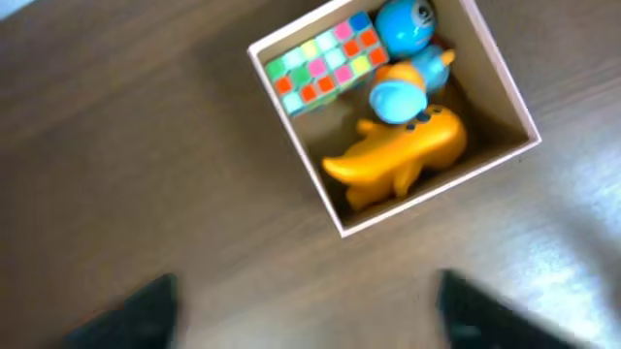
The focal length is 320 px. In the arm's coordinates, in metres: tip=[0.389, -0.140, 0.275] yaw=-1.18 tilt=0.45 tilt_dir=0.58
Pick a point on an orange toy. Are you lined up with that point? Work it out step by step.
Orange toy: pixel (398, 154)
Spot straight below the gripper: (328, 209)
Offset right in the picture ≈ 0.066 m
Offset up in the picture ≈ 0.051 m
Picture right, in the arm's axes = (cos(yaw), sin(yaw)) = (cos(-1.18), sin(-1.18)) = (0.381, -0.925)
Picture up, in the arm's axes = (-sin(yaw), cos(yaw)) = (0.925, 0.381)
Move = offset right × picture right + offset up × picture up = 0.066 × (0.381, -0.925) + 0.051 × (0.925, 0.381) = (0.072, -0.042) m
Target = tip + move = (0.389, -0.140) + (0.072, -0.042) = (0.461, -0.182) m
Length of the move = √(0.072² + (-0.042)²) = 0.083 m
Lined up (within 0.02 m)? 0.083 ≥ 0.02, so no
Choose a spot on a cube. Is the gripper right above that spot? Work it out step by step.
Cube: pixel (325, 63)
Spot straight below the gripper: (328, 209)
Offset right in the picture ≈ -0.005 m
Offset up in the picture ≈ 0.142 m
Picture right, in the arm's axes = (cos(yaw), sin(yaw)) = (cos(-1.18), sin(-1.18)) = (0.381, -0.925)
Picture up, in the arm's axes = (-sin(yaw), cos(yaw)) = (0.925, 0.381)
Move = offset right × picture right + offset up × picture up = -0.005 × (0.381, -0.925) + 0.142 × (0.925, 0.381) = (0.129, 0.059) m
Target = tip + move = (0.389, -0.140) + (0.129, 0.059) = (0.518, -0.081) m
Length of the move = √(0.129² + 0.059²) = 0.142 m
Lined up (within 0.02 m)? 0.142 ≥ 0.02, so no
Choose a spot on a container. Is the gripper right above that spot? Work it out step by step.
Container: pixel (441, 186)
Spot straight below the gripper: (328, 209)
Offset right in the picture ≈ 0.098 m
Offset up in the picture ≈ 0.021 m
Picture right, in the arm's axes = (cos(yaw), sin(yaw)) = (cos(-1.18), sin(-1.18)) = (0.381, -0.925)
Picture up, in the arm's axes = (-sin(yaw), cos(yaw)) = (0.925, 0.381)
Move = offset right × picture right + offset up × picture up = 0.098 × (0.381, -0.925) + 0.021 × (0.925, 0.381) = (0.057, -0.083) m
Target = tip + move = (0.389, -0.140) + (0.057, -0.083) = (0.446, -0.223) m
Length of the move = √(0.057² + (-0.083)²) = 0.101 m
Lined up (within 0.02 m)? 0.101 ≥ 0.02, so no
